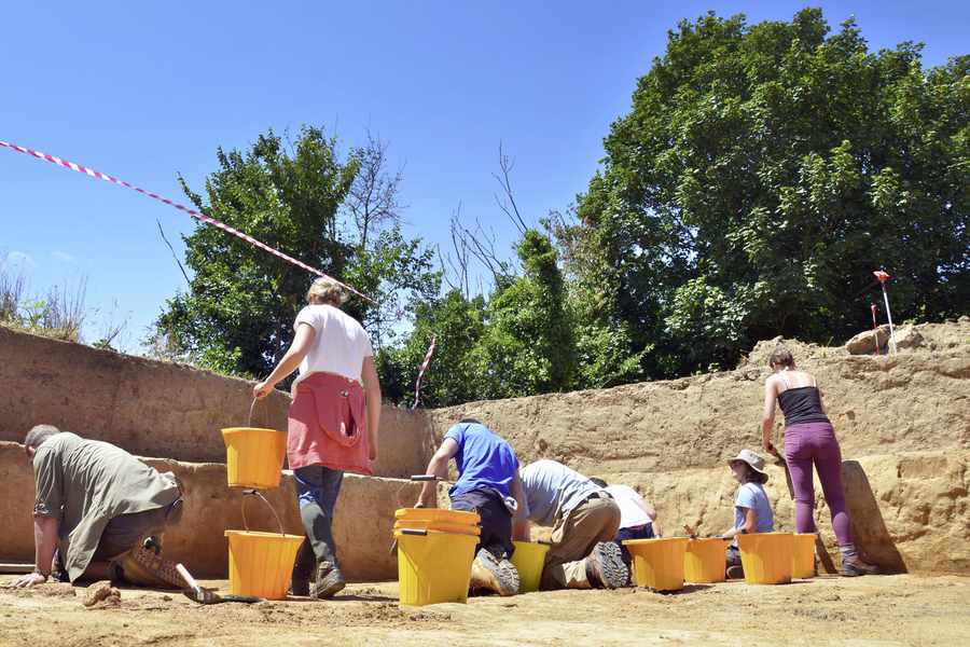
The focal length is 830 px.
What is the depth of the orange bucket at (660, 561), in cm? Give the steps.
Endpoints: (625, 542), (688, 542)
True size ≈ 33.0 cm
Size in the image = 688 - 625 = 63 px
Depth = focal length · true size / size in the image = 830 · 33.0 / 63 = 434.8 cm
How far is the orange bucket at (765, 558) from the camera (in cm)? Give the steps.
Endpoints: (741, 558), (793, 558)
True size ≈ 28.8 cm
Size in the image = 793 - 741 = 52 px
Depth = focal length · true size / size in the image = 830 · 28.8 / 52 = 459.7 cm
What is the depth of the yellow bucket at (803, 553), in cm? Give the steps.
Endpoints: (804, 534), (804, 578)
True size ≈ 26.3 cm
Size in the image = 578 - 534 = 44 px
Depth = focal length · true size / size in the image = 830 · 26.3 / 44 = 496.1 cm
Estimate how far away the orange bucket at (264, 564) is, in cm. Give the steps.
Endpoints: (225, 537), (303, 537)
True size ≈ 33.1 cm
Size in the image = 303 - 225 = 78 px
Depth = focal length · true size / size in the image = 830 · 33.1 / 78 = 352.2 cm
